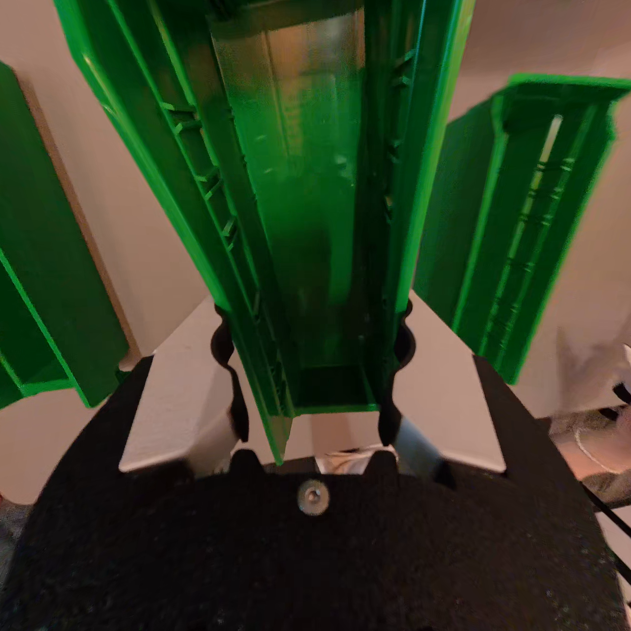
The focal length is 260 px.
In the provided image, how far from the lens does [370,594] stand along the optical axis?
3.9 centimetres

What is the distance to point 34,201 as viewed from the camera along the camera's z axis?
21.2 cm

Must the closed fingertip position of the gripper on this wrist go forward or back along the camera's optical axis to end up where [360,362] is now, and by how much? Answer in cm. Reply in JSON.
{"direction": "forward", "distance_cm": 9.1}

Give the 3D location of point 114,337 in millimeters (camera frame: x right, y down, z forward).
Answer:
(-224, 25, 295)

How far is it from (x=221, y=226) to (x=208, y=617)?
0.392ft

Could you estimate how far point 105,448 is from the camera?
0.201 feet

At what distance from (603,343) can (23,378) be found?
80.6cm

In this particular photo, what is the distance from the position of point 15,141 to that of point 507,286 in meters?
0.470

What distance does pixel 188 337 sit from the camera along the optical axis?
0.096 meters

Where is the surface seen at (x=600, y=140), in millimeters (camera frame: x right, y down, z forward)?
(227, -140, 211)

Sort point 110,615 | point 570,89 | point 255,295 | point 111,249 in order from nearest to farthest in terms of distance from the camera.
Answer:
point 110,615
point 255,295
point 570,89
point 111,249

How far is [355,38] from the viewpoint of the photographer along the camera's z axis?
0.129m

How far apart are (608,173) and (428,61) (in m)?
0.411

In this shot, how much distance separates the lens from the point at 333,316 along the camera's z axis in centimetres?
21.8

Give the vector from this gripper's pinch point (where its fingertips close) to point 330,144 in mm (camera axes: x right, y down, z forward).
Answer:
(8, -84, 0)

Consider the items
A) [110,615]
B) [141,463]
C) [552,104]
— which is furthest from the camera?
[552,104]

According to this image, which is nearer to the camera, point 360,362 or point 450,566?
point 450,566

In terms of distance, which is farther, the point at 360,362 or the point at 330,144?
the point at 360,362

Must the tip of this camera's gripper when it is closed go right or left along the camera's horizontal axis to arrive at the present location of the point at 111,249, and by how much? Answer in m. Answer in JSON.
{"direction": "left", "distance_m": 0.214}

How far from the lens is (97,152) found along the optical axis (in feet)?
0.793

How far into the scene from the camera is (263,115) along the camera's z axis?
0.479 ft

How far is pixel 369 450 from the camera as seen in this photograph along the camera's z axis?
1.785 ft

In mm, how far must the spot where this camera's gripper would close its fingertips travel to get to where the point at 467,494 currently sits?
115

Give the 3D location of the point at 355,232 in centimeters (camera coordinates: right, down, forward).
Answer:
(2.7, -5.6, 17.9)

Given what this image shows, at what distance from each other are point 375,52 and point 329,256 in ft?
0.346

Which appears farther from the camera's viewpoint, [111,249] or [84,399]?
[111,249]

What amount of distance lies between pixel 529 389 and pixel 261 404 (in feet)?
1.721
